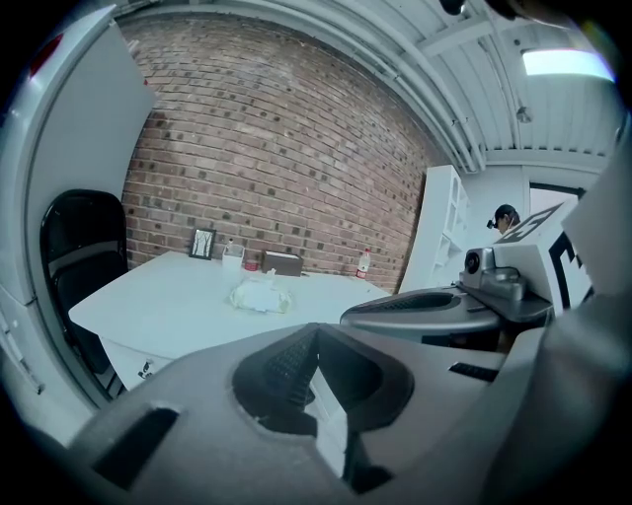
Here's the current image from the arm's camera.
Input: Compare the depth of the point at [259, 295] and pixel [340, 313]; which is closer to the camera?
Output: point at [259, 295]
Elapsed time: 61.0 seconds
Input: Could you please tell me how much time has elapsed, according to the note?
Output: 61.0 seconds
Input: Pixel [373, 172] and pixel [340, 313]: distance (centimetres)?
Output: 99.0
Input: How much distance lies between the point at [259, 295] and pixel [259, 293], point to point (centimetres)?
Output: 0.5
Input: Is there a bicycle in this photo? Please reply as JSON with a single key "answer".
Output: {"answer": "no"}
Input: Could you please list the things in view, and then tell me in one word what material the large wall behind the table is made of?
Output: Brick
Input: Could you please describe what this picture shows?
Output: A wide-angle view from a robot's gripper shows a white table with a few small items on it, a black chair, a brick wall, a white shelf and part of a person in the background.
